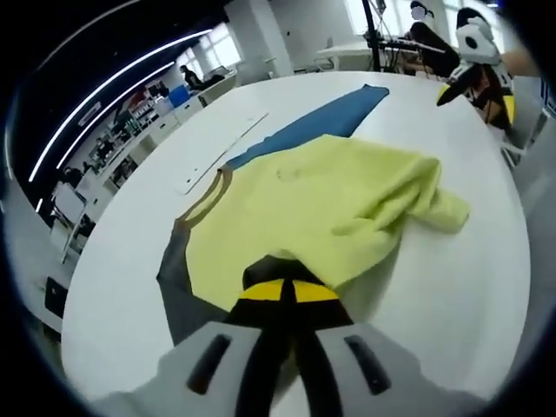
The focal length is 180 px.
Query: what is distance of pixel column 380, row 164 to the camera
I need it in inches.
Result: 7.0 inches
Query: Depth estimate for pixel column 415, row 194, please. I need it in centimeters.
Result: 13.6 centimeters
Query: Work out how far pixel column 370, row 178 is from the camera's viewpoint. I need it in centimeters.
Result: 18.4 centimeters
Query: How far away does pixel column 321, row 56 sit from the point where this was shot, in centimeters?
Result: 166.4 centimeters
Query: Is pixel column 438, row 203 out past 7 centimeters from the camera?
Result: yep
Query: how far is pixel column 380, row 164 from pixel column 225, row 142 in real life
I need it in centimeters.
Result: 35.3 centimeters
